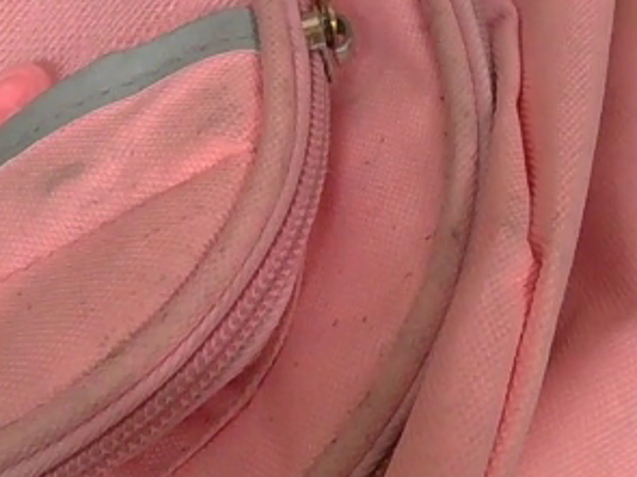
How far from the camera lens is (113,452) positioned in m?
0.11

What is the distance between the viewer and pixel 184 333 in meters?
0.11

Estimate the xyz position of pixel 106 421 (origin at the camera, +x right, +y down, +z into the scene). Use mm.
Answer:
(-26, 23, 105)

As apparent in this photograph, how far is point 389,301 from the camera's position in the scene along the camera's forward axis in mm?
109

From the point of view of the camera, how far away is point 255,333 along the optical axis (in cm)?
11.2

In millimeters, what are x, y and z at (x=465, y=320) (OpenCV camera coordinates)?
(17, 9, 96)

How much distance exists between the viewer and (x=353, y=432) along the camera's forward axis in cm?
10.1

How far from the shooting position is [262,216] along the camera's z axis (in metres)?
0.11

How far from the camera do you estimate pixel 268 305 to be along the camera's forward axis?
0.369ft

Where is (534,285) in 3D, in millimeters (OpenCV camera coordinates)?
(25, 6, 99)

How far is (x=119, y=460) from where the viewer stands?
10.6cm

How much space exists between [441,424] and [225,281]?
0.117ft

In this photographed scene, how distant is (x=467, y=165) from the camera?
0.11m
